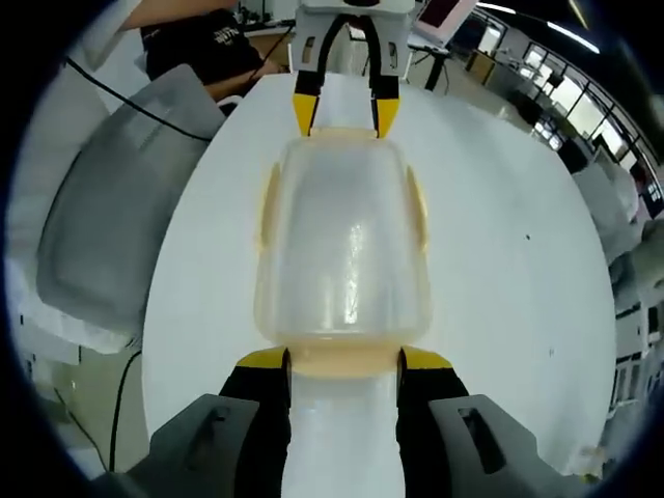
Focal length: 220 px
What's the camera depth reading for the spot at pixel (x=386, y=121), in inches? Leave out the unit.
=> 6.8
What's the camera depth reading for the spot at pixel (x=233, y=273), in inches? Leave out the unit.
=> 9.0
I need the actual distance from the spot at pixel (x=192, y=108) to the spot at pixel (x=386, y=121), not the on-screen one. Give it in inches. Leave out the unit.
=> 14.7
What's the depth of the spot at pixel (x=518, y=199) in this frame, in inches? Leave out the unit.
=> 13.1
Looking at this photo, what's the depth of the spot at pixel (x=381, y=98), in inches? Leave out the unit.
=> 6.3
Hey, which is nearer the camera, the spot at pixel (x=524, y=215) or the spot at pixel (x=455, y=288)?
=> spot at pixel (x=455, y=288)
